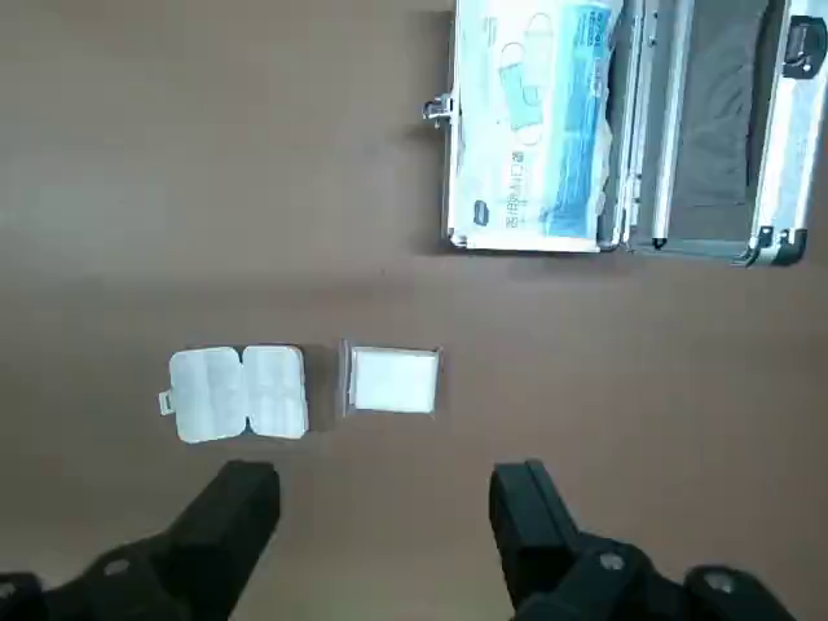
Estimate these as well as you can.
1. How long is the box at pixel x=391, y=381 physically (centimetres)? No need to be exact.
12
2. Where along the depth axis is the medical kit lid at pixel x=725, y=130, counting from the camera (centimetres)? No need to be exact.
36
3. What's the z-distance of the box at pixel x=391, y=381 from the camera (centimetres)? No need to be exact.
58
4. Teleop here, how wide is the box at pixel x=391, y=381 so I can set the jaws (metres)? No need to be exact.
0.08
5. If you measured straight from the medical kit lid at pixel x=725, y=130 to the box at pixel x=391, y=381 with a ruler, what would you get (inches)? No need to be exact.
16
